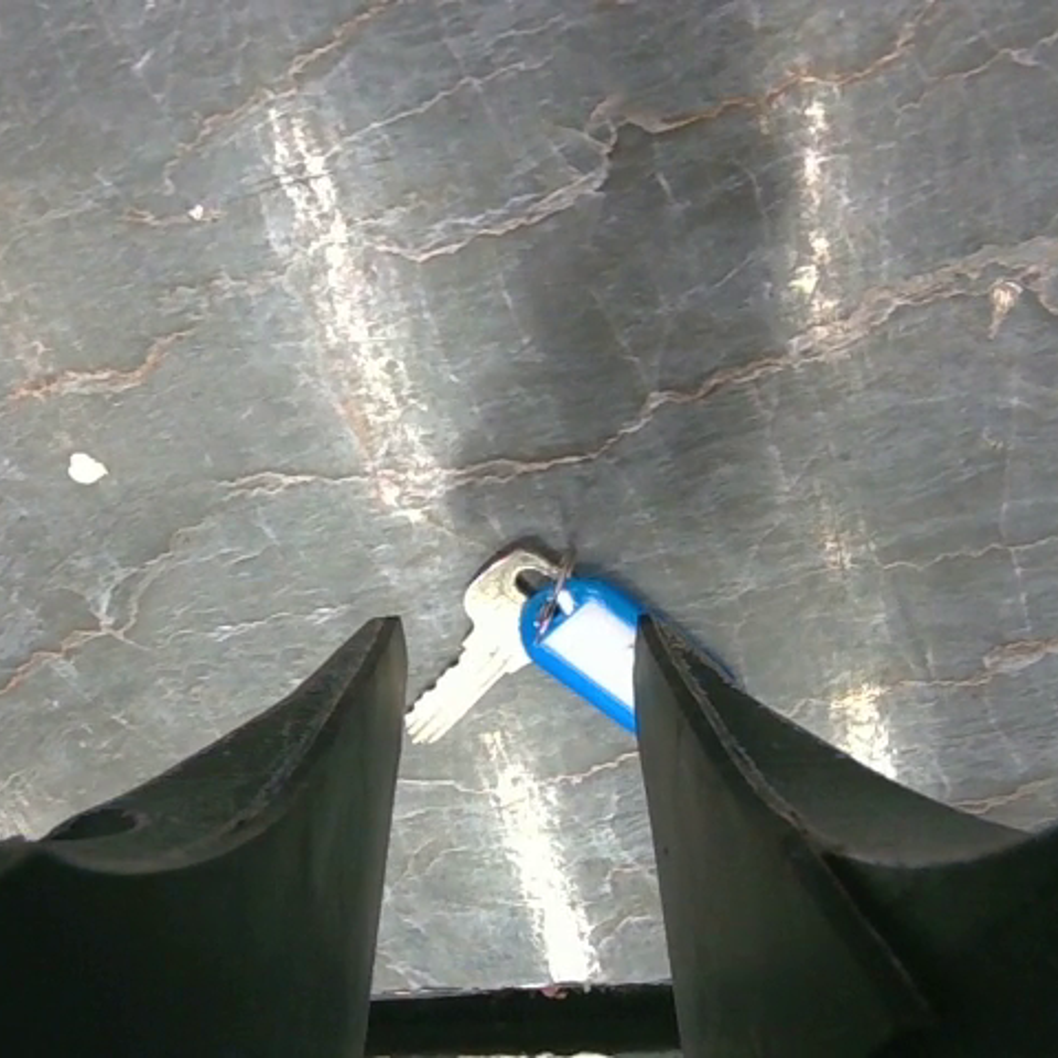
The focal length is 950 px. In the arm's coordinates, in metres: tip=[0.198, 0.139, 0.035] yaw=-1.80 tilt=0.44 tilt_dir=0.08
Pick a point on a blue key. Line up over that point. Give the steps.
Blue key: at (585, 649)
Going straight down, the gripper lands at: (539, 565)
Offset right in the picture ≈ 0.009 m
Offset up in the picture ≈ -0.015 m
Picture right, in the arm's axes = (cos(yaw), sin(yaw)) = (cos(-1.80), sin(-1.80)) = (-0.227, -0.974)
Picture up, in the arm's axes = (-sin(yaw), cos(yaw)) = (0.974, -0.227)
Move = offset right * picture right + offset up * picture up = 0.009 * (-0.227, -0.974) + (-0.015) * (0.974, -0.227) = (-0.017, -0.005) m
Target = tip + move = (0.198, 0.139) + (-0.017, -0.005) = (0.181, 0.134) m
Length of the move = sqrt((-0.017)^2 + (-0.005)^2) = 0.018 m
Lined up before the move (within 0.02 m)? 0.018 < 0.02, so yes
